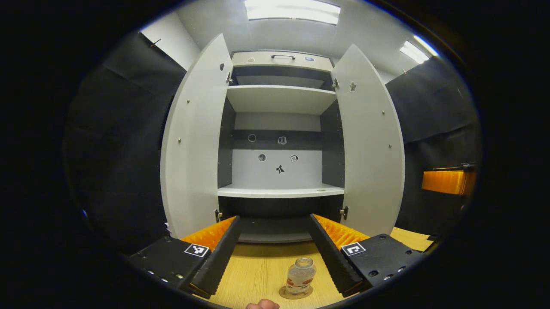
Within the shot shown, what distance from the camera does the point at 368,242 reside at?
0.062 meters

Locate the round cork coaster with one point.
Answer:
(295, 294)

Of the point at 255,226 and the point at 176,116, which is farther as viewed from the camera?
the point at 255,226

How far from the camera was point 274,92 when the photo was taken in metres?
0.508

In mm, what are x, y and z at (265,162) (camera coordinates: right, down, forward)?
(-43, 37, 691)

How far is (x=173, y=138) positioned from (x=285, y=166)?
1.856 ft

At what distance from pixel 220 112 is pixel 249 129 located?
0.906 ft

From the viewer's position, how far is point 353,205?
368 mm

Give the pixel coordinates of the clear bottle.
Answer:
(299, 276)

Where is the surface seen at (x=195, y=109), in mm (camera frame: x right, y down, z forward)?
(-177, -120, 254)

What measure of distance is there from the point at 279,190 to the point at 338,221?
280 mm

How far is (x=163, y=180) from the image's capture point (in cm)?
16.3

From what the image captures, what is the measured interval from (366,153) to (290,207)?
489 mm

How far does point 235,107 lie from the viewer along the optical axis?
649 millimetres

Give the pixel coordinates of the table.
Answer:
(253, 271)

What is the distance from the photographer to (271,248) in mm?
515

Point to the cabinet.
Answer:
(279, 191)

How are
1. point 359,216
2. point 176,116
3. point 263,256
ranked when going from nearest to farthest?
point 176,116 → point 359,216 → point 263,256

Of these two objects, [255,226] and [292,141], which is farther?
[292,141]

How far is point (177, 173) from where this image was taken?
201mm

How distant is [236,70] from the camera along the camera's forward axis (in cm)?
51.7
